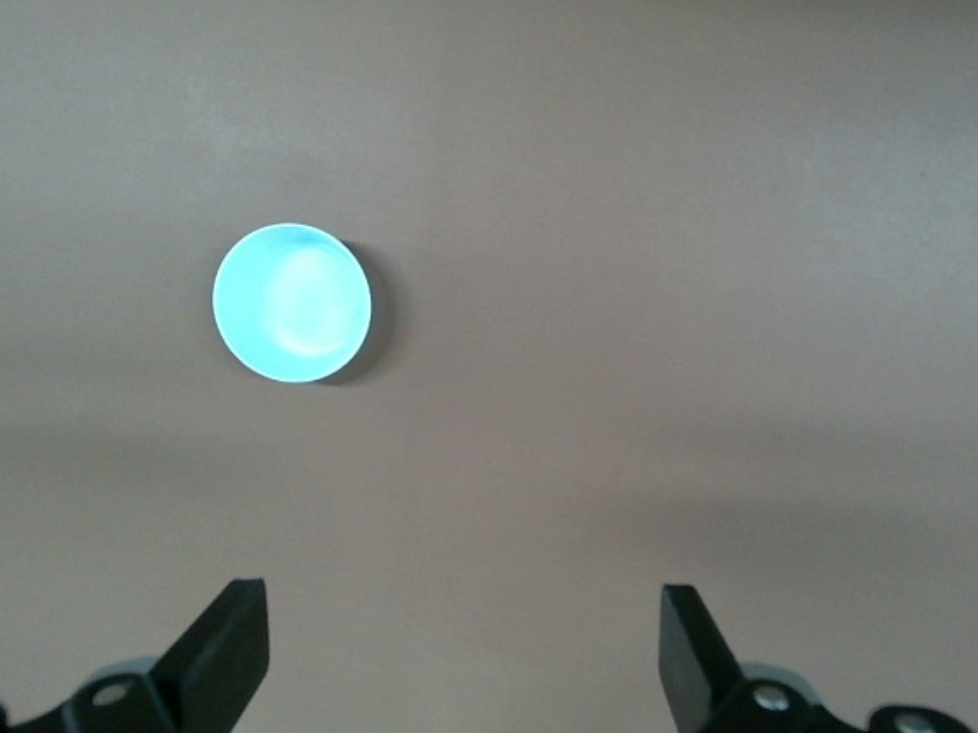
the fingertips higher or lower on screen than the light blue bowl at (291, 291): lower
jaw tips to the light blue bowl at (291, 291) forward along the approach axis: 39.0 centimeters
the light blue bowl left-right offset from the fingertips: 16.5 centimeters to the left
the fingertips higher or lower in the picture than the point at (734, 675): higher
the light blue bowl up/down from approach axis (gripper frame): 6.6 centimeters up
